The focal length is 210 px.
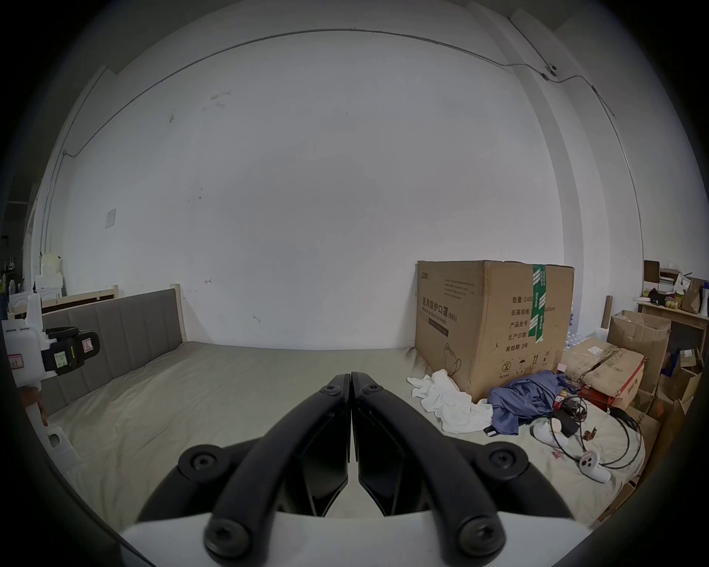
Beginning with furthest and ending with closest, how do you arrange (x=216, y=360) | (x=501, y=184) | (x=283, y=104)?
(x=501, y=184)
(x=283, y=104)
(x=216, y=360)

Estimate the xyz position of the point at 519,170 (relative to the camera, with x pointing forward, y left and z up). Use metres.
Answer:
(1.087, -1.218, 0.840)

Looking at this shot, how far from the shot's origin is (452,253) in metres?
1.14

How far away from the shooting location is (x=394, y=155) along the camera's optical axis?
3.518 feet

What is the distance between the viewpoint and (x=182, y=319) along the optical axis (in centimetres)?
109.7

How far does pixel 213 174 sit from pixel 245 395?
1292mm

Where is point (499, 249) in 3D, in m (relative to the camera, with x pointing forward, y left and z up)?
(1.146, -0.939, 0.226)

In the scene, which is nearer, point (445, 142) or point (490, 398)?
point (490, 398)

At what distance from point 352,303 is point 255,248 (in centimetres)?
63.3

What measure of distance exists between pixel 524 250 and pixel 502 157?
690mm

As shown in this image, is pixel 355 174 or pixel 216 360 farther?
pixel 355 174

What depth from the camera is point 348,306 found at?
114.6 cm

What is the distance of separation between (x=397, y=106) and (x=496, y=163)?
77.8cm

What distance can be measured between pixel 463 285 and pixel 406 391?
442mm

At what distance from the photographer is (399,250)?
1.13m

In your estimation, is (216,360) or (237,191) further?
(237,191)

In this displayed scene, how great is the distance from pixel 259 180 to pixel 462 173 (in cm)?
124.1

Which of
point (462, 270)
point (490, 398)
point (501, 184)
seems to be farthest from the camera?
point (501, 184)

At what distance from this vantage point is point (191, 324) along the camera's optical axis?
111.2cm

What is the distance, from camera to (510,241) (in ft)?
3.75

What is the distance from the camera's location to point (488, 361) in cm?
55.8

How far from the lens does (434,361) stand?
87.4 centimetres

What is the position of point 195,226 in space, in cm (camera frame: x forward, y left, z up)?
(106.1, 102.3, 37.2)
